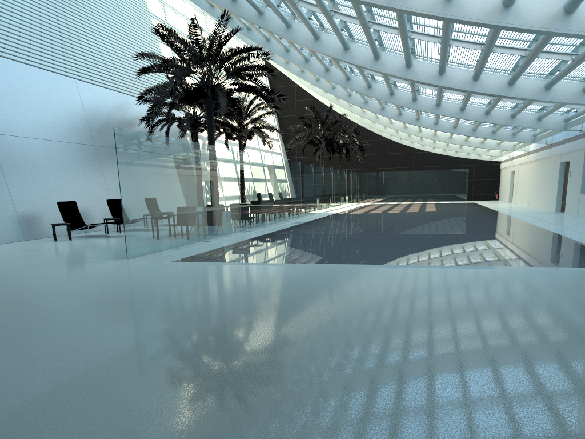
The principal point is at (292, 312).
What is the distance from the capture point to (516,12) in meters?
8.24

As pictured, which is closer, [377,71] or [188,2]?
[377,71]

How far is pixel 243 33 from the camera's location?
21.2 m

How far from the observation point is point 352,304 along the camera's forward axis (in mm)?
5948

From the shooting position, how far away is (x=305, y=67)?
68.4 ft

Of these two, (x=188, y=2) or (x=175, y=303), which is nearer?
(x=175, y=303)

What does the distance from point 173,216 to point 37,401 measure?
9.56m

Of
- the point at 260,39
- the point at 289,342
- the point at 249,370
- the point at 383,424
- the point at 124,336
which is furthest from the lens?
the point at 260,39

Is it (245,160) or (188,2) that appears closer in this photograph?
(245,160)

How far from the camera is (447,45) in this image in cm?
1134

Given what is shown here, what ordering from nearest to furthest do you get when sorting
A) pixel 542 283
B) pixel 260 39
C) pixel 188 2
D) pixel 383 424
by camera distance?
pixel 383 424
pixel 542 283
pixel 260 39
pixel 188 2

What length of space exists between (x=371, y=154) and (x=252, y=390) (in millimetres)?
44290

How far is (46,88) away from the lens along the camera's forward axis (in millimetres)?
17576

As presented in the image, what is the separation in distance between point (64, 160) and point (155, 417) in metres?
17.5

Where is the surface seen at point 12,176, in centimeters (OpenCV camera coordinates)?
(-868, -421, 1543)

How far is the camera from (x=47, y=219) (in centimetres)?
1651

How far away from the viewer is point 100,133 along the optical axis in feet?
66.0

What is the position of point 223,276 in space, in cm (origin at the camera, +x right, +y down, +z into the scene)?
(-113, -58, 813)

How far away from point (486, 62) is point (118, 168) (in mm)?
9004

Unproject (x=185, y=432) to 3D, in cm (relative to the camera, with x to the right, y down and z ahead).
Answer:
(-62, 70, 288)

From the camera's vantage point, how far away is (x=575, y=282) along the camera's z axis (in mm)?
6902

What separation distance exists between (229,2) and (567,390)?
1598cm

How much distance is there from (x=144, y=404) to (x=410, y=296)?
398 centimetres
